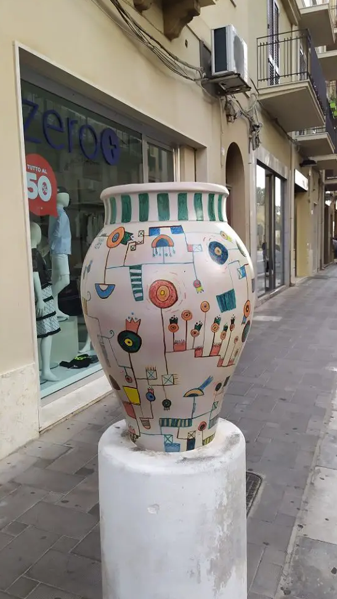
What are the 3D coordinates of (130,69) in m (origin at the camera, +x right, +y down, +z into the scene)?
(-0.38, -2.31, 4.79)

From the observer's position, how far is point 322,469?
3.09 m

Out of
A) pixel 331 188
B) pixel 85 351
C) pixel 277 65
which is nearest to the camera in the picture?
pixel 85 351

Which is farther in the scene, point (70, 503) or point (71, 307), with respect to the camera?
point (71, 307)

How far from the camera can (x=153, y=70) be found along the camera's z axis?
5225mm

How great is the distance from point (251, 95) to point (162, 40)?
13.2 ft

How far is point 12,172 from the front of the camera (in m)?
3.31

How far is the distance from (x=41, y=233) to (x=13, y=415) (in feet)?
5.52

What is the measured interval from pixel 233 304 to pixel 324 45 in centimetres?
1889

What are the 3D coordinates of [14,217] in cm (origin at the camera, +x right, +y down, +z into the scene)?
(-108, -57, 334)

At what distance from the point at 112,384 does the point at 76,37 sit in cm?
342

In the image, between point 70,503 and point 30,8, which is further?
point 30,8

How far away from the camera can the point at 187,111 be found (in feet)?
20.3

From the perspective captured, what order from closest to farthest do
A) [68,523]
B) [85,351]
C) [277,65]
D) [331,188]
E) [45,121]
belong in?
[68,523] → [45,121] → [85,351] → [277,65] → [331,188]

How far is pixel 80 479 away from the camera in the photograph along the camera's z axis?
2953 mm

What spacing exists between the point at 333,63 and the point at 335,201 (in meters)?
16.7

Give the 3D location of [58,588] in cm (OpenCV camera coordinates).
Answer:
(-47, 125, 206)

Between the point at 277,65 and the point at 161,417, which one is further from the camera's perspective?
the point at 277,65

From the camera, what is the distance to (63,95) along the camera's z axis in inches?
168

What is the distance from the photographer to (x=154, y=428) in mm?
1639

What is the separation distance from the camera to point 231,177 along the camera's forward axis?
883cm

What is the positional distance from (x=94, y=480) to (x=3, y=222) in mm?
1790

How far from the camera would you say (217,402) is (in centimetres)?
169
